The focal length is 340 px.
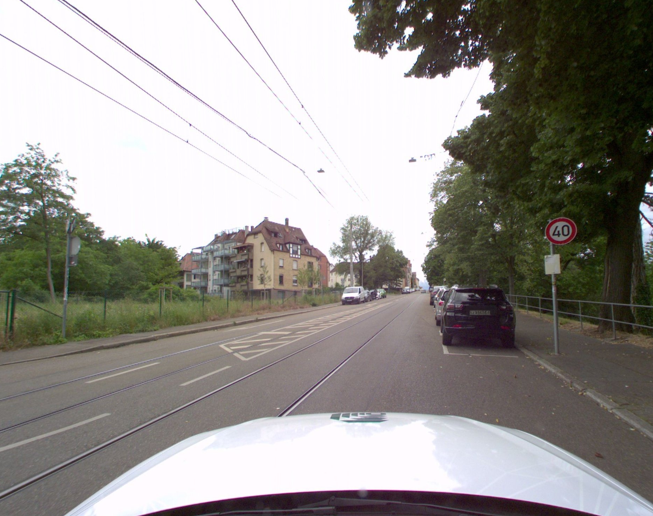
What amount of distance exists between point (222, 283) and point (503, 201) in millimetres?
65398

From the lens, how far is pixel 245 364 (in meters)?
7.08

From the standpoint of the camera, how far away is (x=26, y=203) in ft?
127

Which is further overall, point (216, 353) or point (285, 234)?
point (285, 234)

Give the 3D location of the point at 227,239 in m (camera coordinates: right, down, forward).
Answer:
(-21.80, -3.84, 79.28)

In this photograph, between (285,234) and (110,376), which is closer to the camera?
(110,376)

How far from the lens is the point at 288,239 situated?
2712 inches

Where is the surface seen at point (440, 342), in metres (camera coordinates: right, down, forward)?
(3.18, 2.32, 9.06)

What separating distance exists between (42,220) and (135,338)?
37483mm

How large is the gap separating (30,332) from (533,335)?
14691mm

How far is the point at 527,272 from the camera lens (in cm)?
3706

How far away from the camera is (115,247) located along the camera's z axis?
61.3 meters

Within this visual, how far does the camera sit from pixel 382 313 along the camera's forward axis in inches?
774

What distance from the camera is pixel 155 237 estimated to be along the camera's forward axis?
7769 cm

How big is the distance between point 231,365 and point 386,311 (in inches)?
612

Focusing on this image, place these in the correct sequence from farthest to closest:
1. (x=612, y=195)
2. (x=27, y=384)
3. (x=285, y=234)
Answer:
(x=285, y=234) → (x=612, y=195) → (x=27, y=384)

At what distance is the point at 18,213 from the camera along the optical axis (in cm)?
3705

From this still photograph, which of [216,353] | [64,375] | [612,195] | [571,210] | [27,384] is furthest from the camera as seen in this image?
[612,195]

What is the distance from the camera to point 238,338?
11.2 m

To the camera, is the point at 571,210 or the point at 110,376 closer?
the point at 110,376

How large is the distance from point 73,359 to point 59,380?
2424 mm

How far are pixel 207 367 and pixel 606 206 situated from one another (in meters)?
11.4

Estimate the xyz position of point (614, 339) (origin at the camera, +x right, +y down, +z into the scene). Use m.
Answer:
(7.37, 2.06, 7.99)
